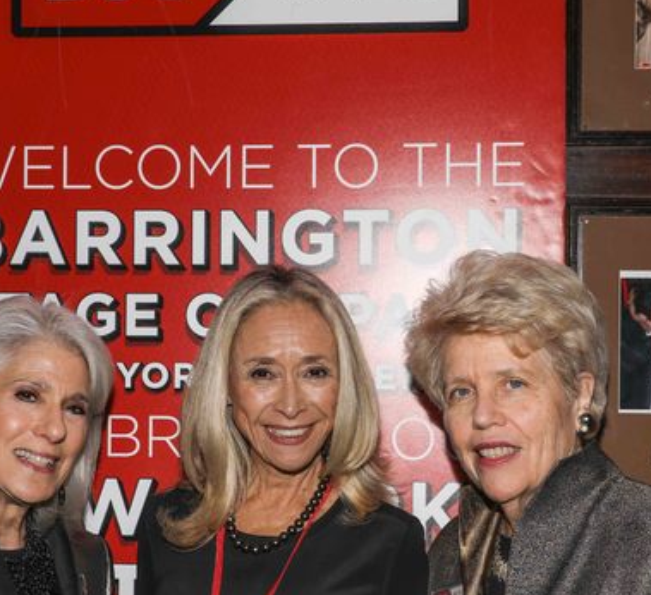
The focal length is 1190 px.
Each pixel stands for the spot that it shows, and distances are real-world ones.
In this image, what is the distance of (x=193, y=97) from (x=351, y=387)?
3.55ft

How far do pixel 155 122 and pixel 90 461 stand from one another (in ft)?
3.37

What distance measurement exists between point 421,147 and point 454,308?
100cm

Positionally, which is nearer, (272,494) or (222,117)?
(272,494)

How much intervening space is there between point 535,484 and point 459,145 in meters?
1.22

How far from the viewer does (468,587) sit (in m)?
2.39

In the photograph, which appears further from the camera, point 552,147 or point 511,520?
point 552,147

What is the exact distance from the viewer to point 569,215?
3214 millimetres

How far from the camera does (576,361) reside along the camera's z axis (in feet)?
7.55

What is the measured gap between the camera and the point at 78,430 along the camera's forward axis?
2.53 m

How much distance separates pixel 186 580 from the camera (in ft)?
8.15

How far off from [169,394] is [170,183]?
0.58 m

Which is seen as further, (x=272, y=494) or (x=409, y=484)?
(x=409, y=484)

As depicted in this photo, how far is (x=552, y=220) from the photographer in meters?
3.21

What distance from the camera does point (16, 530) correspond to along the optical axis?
2.53 m

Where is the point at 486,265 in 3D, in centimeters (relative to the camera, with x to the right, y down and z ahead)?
(32, -6, 237)

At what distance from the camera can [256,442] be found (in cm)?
256

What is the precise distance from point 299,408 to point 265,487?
0.22 m

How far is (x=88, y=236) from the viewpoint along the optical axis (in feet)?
10.7

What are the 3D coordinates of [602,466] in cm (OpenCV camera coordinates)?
(52, 32, 226)

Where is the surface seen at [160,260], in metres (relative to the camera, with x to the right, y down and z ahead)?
(-0.45, -0.10, 3.25)
